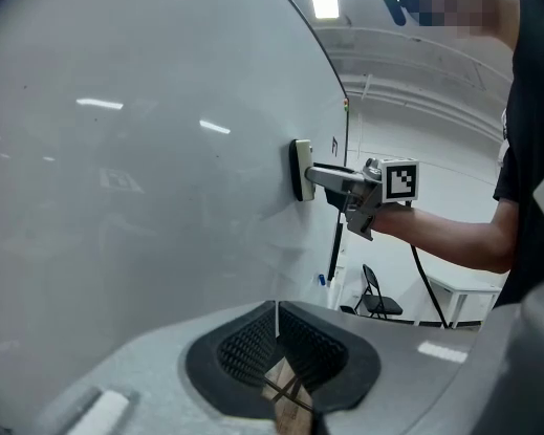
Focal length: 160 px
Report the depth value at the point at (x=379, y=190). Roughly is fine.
Approximately 226 millimetres.
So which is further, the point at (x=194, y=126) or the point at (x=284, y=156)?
The point at (x=284, y=156) is further away.
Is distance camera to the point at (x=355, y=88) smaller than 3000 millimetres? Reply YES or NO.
YES
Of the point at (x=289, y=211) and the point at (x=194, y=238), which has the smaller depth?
The point at (x=194, y=238), it seems.
